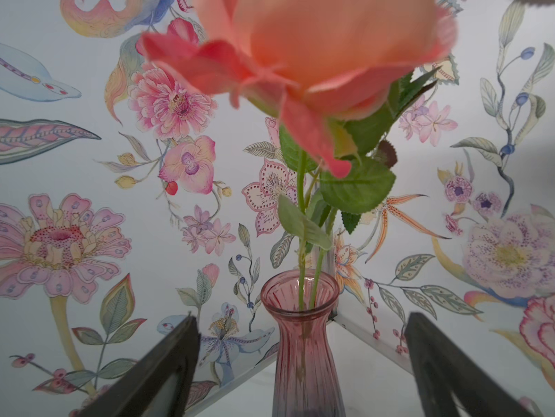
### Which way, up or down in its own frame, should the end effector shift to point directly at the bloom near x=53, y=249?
Move the gripper down.

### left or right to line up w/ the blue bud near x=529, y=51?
Confirmed: right.

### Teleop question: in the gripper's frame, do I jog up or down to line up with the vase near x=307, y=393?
You'd move down.

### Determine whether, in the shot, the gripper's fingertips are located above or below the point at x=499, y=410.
In the shot, the gripper's fingertips are above the point at x=499, y=410.

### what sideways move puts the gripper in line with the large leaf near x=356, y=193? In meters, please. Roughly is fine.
0.04 m right.

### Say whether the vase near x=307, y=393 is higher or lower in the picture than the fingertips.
The vase near x=307, y=393 is lower in the picture.

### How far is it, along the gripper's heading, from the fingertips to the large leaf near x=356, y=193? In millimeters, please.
I'd say 82 mm.

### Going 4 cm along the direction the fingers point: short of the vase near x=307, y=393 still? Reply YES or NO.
YES

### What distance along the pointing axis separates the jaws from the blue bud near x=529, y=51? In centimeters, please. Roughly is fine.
Approximately 26 cm.

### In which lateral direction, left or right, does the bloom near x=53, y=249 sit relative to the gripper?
left

